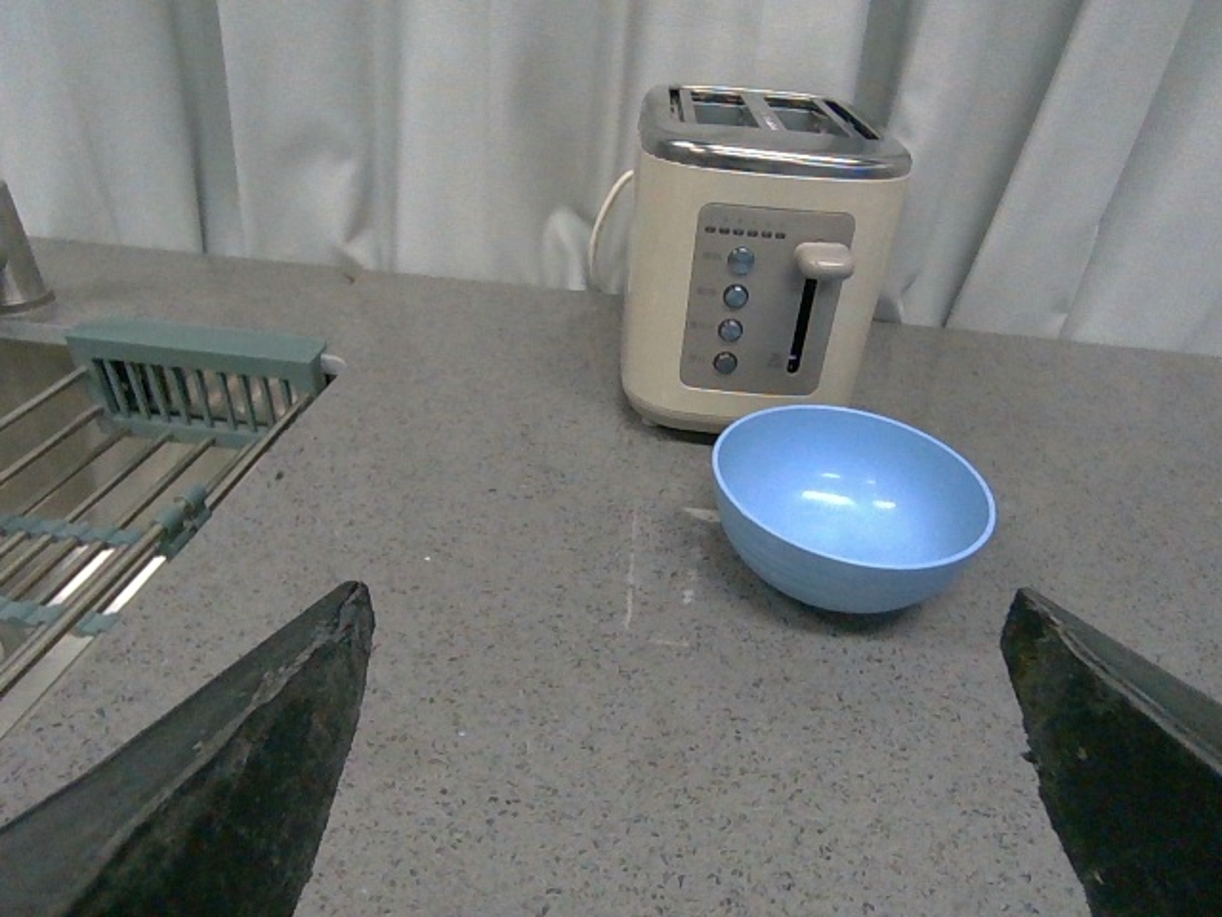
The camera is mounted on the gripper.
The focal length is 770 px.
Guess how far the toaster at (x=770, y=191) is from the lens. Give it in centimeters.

~40.2 centimeters

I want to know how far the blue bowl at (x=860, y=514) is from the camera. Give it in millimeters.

~427 millimeters

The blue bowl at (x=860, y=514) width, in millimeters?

~132 millimeters

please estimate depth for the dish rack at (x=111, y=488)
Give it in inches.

~21.8 inches

